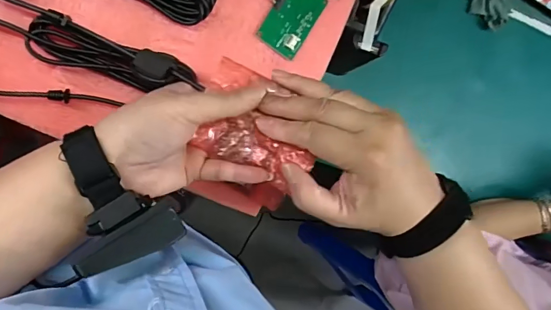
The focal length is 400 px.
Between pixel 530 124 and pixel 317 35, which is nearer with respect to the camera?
pixel 317 35

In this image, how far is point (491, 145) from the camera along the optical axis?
67.8 centimetres

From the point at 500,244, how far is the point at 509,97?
8.82 inches

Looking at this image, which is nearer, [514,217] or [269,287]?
[514,217]

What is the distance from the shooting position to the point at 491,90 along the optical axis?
2.153 ft

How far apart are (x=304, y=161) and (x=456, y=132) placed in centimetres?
46.2

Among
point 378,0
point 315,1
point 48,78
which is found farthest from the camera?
point 378,0

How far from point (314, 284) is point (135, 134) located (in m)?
1.302

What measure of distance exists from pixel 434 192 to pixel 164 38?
26.3 cm

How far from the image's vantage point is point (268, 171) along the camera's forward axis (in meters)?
0.297

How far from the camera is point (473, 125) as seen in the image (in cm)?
66.9

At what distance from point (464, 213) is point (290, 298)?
124.0cm

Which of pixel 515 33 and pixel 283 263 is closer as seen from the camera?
pixel 515 33

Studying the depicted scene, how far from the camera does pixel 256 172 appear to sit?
0.972 ft

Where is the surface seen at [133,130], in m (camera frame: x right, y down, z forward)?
(-0.093, -0.016, 0.251)

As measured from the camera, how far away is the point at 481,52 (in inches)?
25.38

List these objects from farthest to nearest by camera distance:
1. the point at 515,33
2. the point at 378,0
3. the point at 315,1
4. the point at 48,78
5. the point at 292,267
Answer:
1. the point at 292,267
2. the point at 515,33
3. the point at 378,0
4. the point at 315,1
5. the point at 48,78

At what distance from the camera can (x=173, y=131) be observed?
263 mm

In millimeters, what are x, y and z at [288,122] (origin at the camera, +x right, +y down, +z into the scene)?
(8, -23, 285)

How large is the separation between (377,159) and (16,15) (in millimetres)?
329

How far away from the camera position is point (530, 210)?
644mm

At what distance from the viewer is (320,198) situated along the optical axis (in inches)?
10.89

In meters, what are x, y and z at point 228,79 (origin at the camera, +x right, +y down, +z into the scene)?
(-0.037, -0.057, 0.301)
